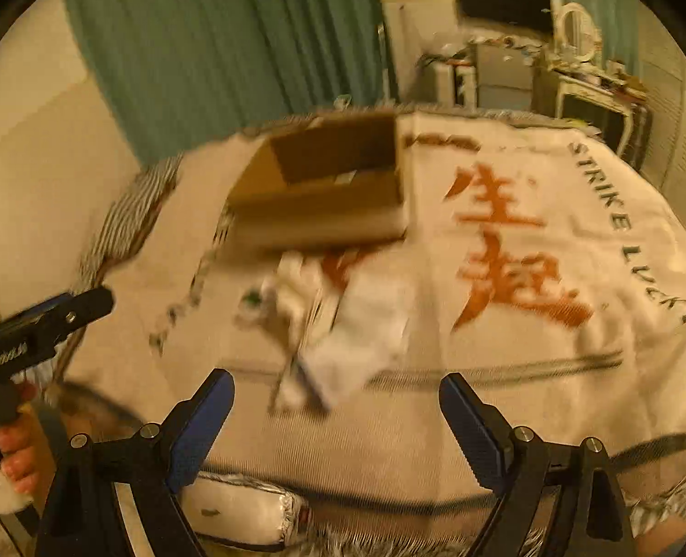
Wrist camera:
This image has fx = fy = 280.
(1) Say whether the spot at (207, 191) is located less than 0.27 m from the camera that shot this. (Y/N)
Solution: N
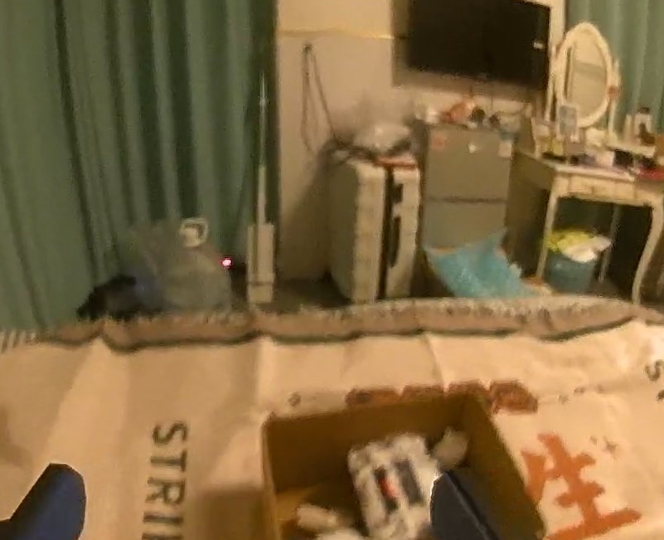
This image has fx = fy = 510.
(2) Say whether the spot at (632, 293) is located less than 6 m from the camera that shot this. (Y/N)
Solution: Y
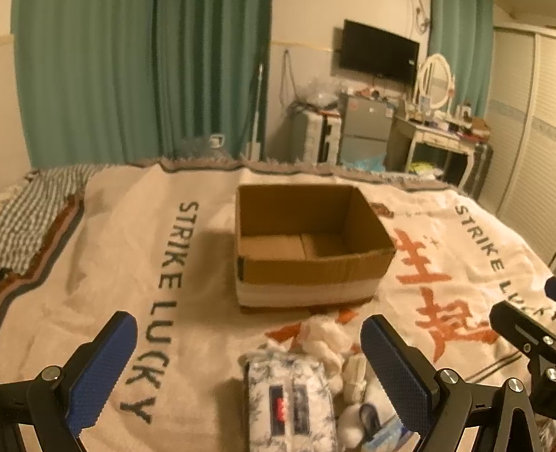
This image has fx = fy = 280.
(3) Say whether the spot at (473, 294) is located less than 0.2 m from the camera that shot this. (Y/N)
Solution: N
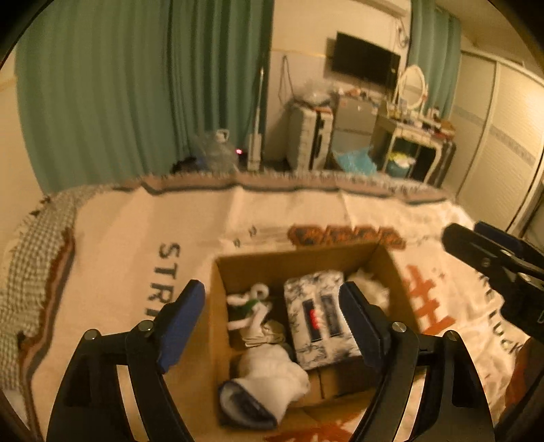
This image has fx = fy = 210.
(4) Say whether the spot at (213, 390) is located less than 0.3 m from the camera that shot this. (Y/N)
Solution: Y
